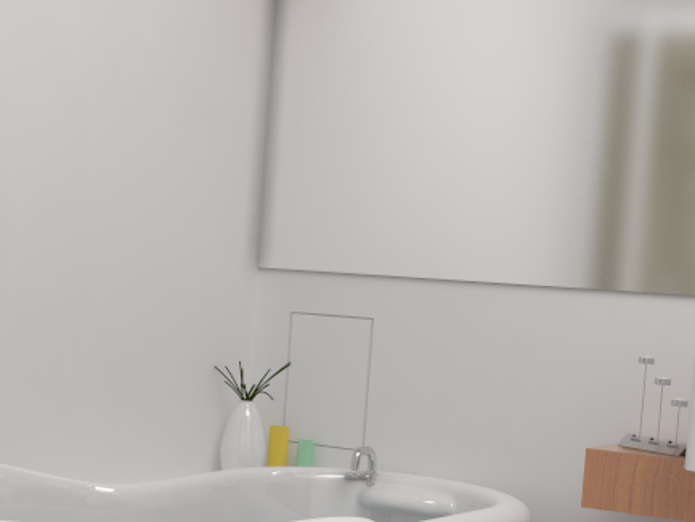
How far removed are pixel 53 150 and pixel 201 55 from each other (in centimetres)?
59

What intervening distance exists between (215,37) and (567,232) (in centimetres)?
96

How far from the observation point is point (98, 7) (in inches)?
122

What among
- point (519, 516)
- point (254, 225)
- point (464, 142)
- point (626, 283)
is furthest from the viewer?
point (254, 225)

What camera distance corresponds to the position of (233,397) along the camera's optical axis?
3628 millimetres

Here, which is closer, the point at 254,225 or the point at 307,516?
the point at 307,516

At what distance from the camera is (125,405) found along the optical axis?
10.6 ft

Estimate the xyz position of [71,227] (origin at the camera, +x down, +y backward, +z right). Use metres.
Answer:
(-0.07, -3.04, -0.58)

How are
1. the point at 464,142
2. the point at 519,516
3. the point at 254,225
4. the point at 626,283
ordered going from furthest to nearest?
the point at 254,225, the point at 464,142, the point at 626,283, the point at 519,516

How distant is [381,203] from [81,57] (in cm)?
86

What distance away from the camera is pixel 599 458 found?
9.45 ft

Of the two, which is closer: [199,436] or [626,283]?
[626,283]

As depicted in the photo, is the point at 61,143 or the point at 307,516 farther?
the point at 307,516

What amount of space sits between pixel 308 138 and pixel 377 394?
67 centimetres

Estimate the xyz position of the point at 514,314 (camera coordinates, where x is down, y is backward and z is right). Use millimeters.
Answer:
(126, -3371, 396)

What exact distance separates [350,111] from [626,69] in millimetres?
708

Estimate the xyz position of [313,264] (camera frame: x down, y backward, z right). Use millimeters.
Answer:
(10, -3624, -85)

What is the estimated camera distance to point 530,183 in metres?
3.36

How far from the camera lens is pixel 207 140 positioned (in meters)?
3.47

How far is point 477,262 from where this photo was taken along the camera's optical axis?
134 inches

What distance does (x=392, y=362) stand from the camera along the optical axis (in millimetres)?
3512

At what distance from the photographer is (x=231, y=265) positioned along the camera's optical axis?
11.8 feet

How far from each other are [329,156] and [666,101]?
0.86 metres
